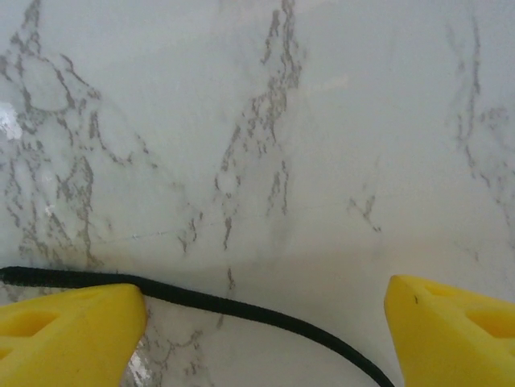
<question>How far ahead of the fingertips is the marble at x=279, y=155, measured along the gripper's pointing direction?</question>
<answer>Roughly 11mm.</answer>
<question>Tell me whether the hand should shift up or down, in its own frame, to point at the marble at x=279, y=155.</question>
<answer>Up.</answer>
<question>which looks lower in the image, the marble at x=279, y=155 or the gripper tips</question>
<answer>The gripper tips.</answer>
